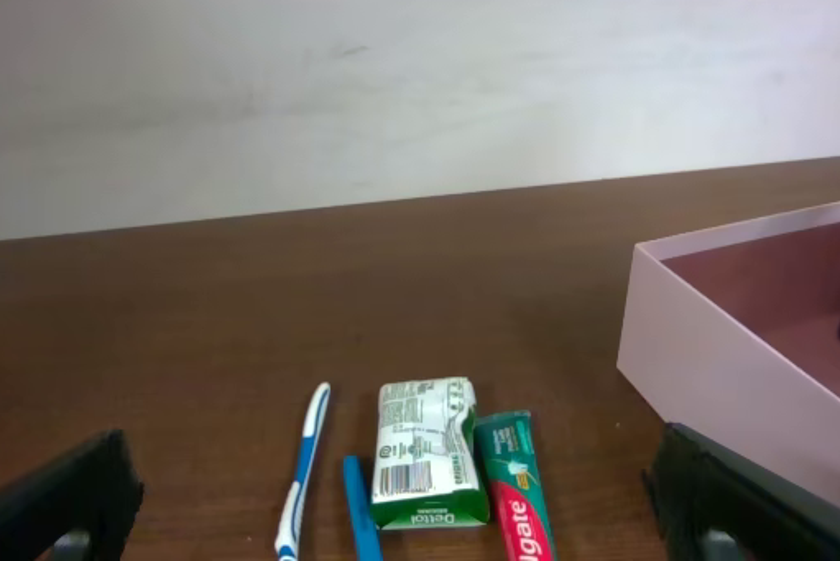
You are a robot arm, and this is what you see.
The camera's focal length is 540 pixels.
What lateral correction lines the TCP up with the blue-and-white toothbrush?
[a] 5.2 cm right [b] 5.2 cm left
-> b
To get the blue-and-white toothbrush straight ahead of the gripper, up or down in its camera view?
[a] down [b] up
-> a
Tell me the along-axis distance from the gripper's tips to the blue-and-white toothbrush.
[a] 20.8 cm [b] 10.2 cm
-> b
